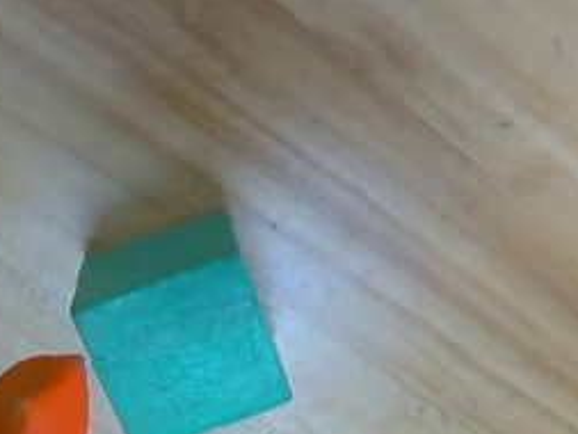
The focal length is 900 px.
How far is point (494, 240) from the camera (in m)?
0.249
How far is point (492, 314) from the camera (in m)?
0.258
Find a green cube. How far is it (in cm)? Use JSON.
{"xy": [165, 307], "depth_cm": 20.1}
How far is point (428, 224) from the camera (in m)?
0.245
